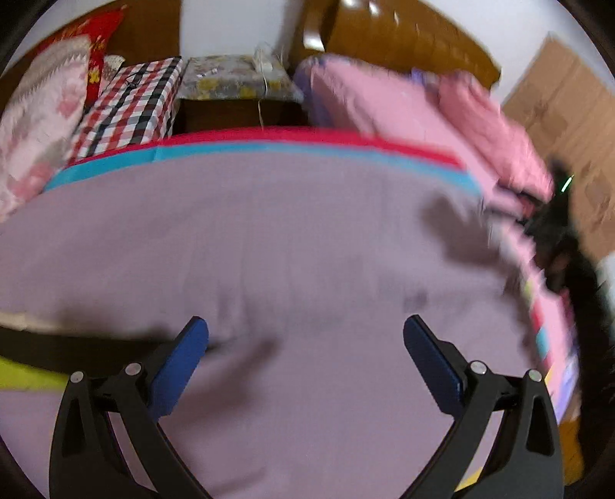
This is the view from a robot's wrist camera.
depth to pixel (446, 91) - 0.839 m.
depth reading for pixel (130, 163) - 0.230 m.
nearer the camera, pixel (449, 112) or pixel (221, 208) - Pixel (221, 208).
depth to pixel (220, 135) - 0.290 m.
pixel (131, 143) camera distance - 0.498 m.
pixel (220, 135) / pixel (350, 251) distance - 0.239 m.
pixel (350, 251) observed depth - 0.245 m.
